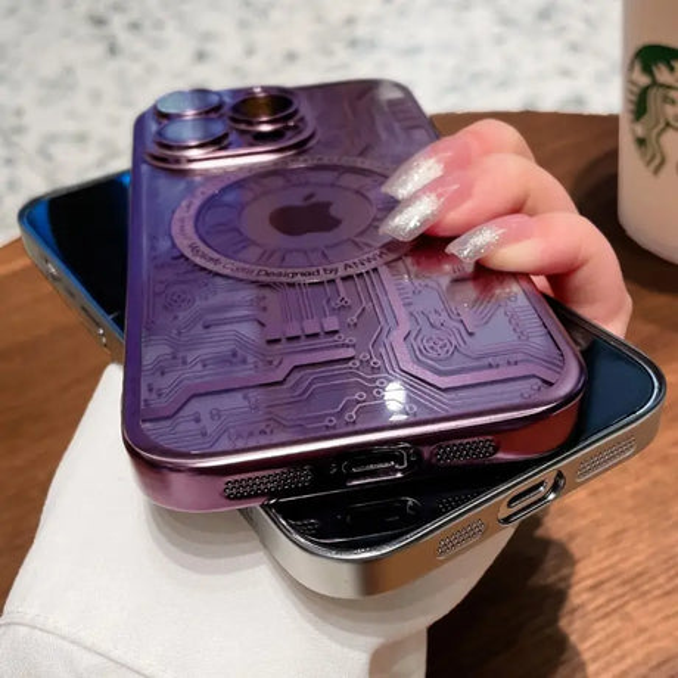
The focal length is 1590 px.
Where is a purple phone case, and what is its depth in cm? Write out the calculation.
Pixel: (313, 307)
Edges: (136, 161), (516, 457)
Size in pixels = sqrt((516 - 136)^2 + (457 - 161)^2) = 482 px
Real size: about 9.8 cm
Distance from the camera = focal length * real size / size in pixels = 1590 * 9.8 / 482 = 32.3 cm
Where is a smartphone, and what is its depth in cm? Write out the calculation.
Pixel: (360, 513)
Edges: (28, 252), (546, 504)
Size in pixels = sqrt((546 - 28)^2 + (504 - 252)^2) = 576 px
Real size: about 11.0 cm
Distance from the camera = focal length * real size / size in pixels = 1590 * 11.0 / 576 = 30.4 cm
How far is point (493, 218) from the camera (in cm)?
34.5
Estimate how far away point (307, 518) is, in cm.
29.9
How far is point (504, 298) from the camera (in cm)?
32.9
